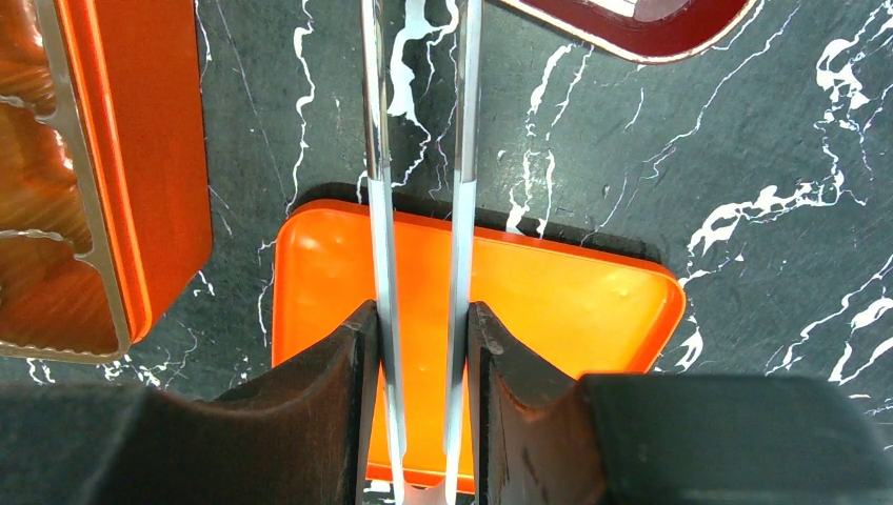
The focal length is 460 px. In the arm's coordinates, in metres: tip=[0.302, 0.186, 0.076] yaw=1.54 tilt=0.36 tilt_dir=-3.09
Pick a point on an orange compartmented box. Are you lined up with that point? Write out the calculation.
Orange compartmented box: at (103, 174)
Spot straight below the gripper: (431, 231)
Offset right in the image ≈ -0.090 m
Offset up in the image ≈ 0.046 m
Image right, in the arm's axes = (cos(yaw), sin(yaw)) = (cos(1.54), sin(1.54)) = (0.031, 1.000)
Image up, in the arm's axes = (-sin(yaw), cos(yaw)) = (-1.000, 0.031)
Move = offset right × image right + offset up × image up = -0.090 × (0.031, 1.000) + 0.046 × (-1.000, 0.031) = (-0.049, -0.089) m
Goal = tip + move = (0.302, 0.186) + (-0.049, -0.089) = (0.253, 0.097) m
Length of the move = √((-0.049)² + (-0.089)²) = 0.102 m
Lined up (within 0.02 m)? 0.102 ≥ 0.02, so no
